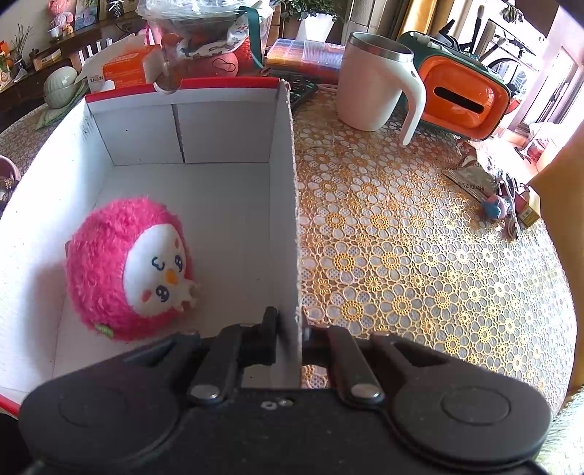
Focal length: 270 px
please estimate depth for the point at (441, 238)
8.7in
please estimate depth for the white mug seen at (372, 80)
9.1in
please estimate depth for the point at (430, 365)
2.6in
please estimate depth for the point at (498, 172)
9.4in
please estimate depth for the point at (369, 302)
7.7in
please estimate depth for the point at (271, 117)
8.2in
